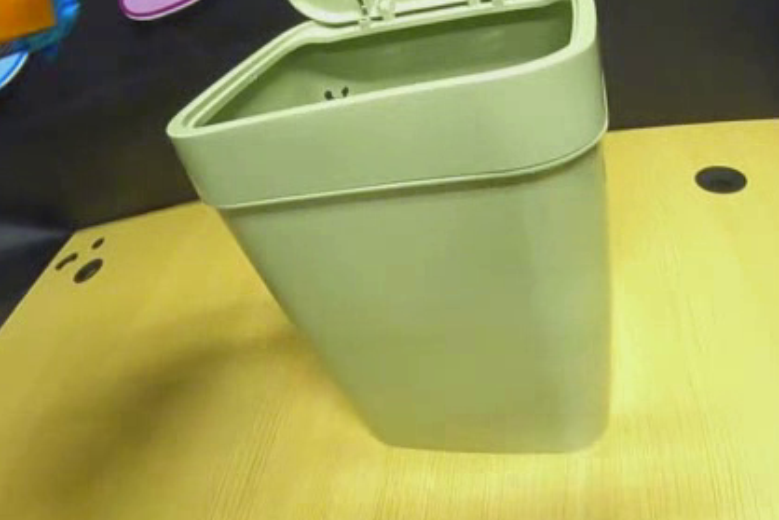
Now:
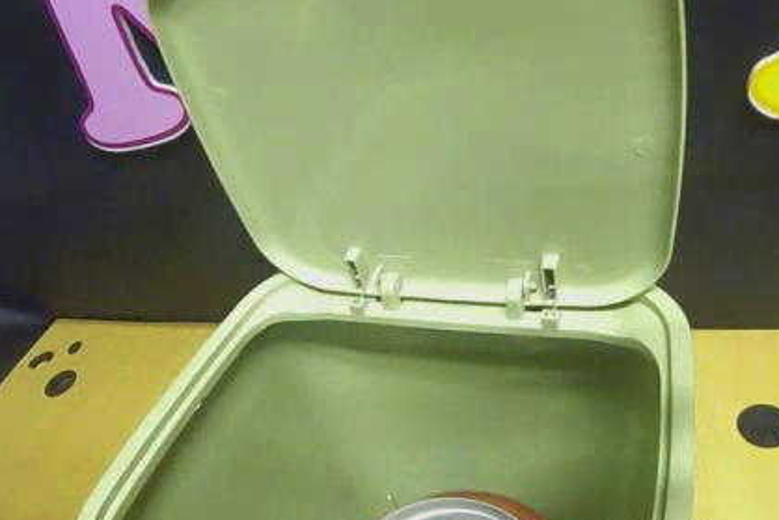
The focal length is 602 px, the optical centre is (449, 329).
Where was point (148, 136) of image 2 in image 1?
[179, 0]
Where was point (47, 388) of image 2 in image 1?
[76, 278]
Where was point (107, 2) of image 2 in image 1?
out of view
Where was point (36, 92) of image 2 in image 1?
out of view
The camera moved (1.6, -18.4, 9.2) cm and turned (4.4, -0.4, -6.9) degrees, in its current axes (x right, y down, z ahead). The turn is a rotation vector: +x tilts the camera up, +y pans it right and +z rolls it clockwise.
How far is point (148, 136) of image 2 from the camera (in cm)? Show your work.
In image 1: (179, 0)
Lens distortion: too large to triangulate
Estimated depth ≈ 41.5 cm
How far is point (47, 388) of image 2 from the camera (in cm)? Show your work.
In image 1: (76, 278)
Lens distortion: too large to triangulate
Estimated depth ≈ 69.0 cm
